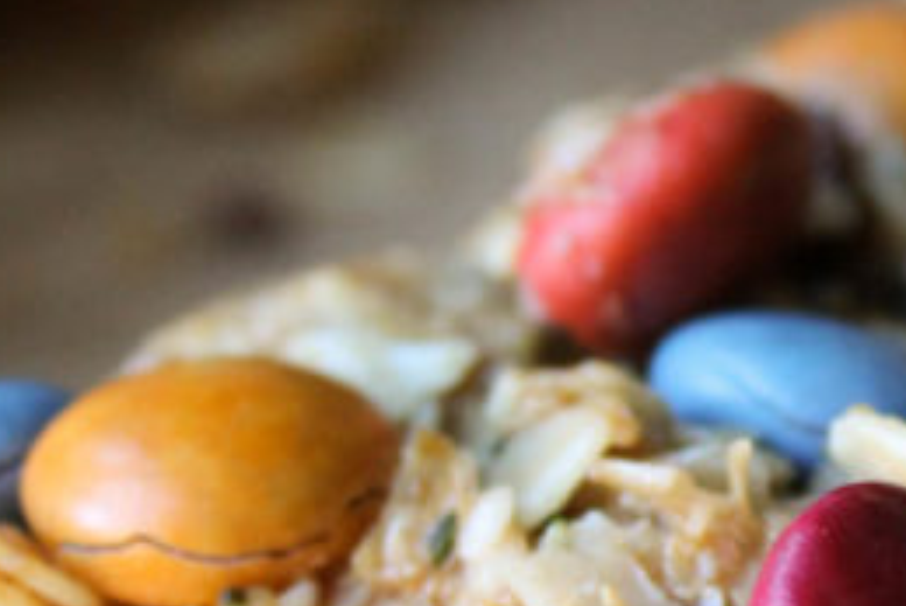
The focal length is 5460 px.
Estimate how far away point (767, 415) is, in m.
0.188
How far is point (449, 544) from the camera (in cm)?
18.4
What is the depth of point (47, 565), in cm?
18.7
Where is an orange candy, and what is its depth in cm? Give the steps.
Location: (204, 478)
Endpoints: (22, 506), (393, 450)
Apparent span = sqrt((393 - 22)^2 + (506 - 450)^2) = 375 px
Actual span: about 1.3 cm
Distance from the camera = focal length * actual span / apparent span = 5460 * 1.3 / 375 = 18.9 cm
